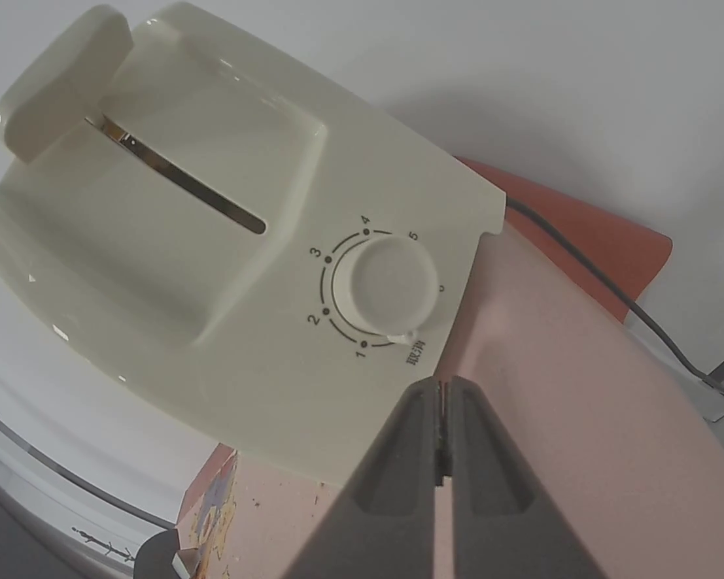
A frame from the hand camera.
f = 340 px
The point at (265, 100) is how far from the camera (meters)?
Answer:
It's 0.098 m away.
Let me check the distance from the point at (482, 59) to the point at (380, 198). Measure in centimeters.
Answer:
The distance is about 18.7 cm.
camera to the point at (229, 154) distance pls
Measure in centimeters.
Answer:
Roughly 9.5 cm.
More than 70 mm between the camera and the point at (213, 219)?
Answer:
Yep.
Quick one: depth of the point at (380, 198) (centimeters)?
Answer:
10.0 cm or so.
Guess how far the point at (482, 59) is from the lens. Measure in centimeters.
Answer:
Around 19.9 cm.
